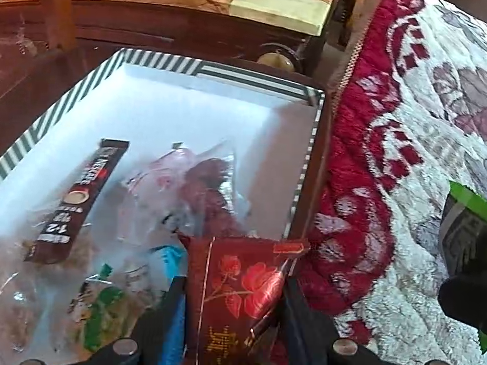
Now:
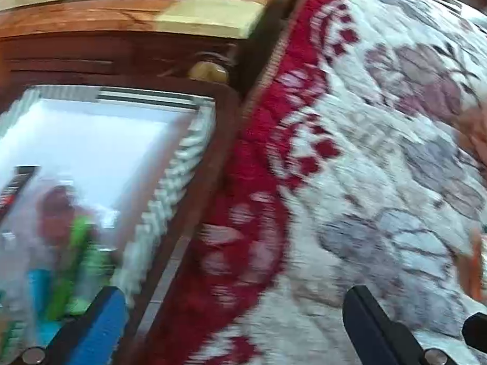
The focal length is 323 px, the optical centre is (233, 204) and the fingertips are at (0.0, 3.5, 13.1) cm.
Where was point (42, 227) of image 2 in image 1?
[180, 203]
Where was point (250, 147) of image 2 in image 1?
[342, 144]
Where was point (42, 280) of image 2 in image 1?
[174, 259]
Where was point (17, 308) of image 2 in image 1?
[140, 288]
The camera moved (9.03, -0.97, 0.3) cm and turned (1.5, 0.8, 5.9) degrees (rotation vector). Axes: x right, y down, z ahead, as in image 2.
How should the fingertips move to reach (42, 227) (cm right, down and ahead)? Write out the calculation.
Same point in image 1: (180, 203)
Lens distortion: too large to triangulate
Estimated depth ≈ 18.1 cm
Right of the camera ≈ -12.3 cm
Down from the camera ≈ 1.5 cm
From the fingertips = (right, down, depth) - fingertips = (-12.3, 1.5, 18.1) - (0.0, 3.5, 13.1) = (-12.3, -2.0, 5.0) cm
Between the fingers? no
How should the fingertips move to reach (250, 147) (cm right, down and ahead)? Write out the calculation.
Same point in image 1: (342, 144)
Lens distortion: too large to triangulate
Estimated depth ≈ 33.0 cm
Right of the camera = (x - centre x) * depth / focal length = (250 - 233) * 33.0 / 323 = 1.7 cm
Down from the camera = (y - centre y) * depth / focal length = (147 - 204) * 33.0 / 323 = -5.8 cm
From the fingertips = (right, down, depth) - fingertips = (1.7, -5.8, 33.0) - (0.0, 3.5, 13.1) = (1.7, -9.3, 19.9) cm
Between the fingers? no
